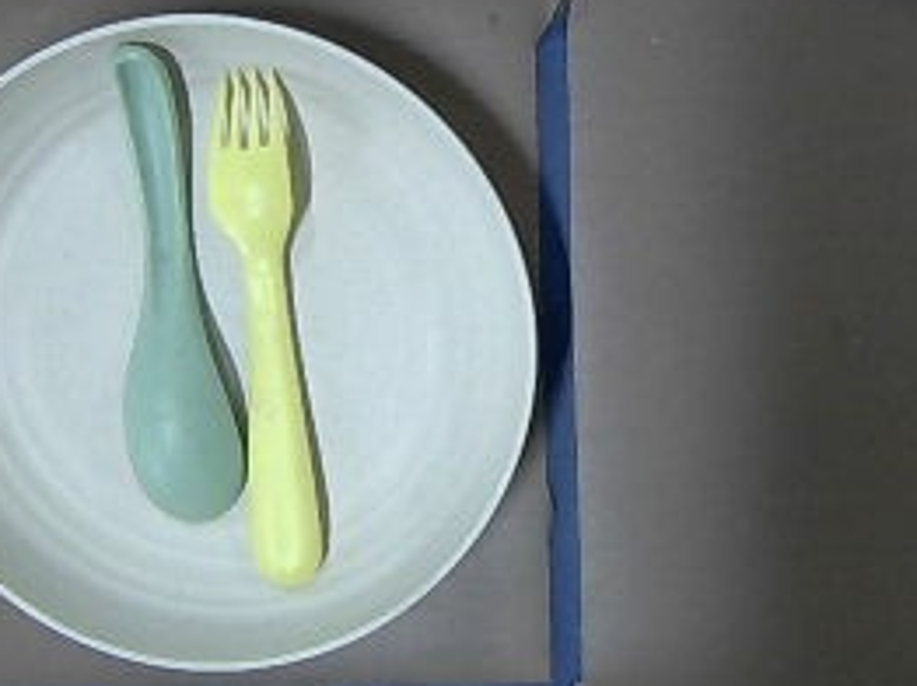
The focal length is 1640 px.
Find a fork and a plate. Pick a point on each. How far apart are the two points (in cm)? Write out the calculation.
Fork: pixel (250, 152), depth ≈ 49.0 cm
Plate: pixel (15, 239), depth ≈ 50.8 cm
Gap across the image ≈ 8.2 cm
Depth gap = 50.8 - 49.0 = 1.8 cm
Total distance = sqrt(gap across the image^2 + depth gap^2) = sqrt(8.2^2 + 1.8^2) = 8.4 cm
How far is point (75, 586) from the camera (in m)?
0.528
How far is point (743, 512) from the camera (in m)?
0.517
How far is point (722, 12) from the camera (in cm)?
49.4
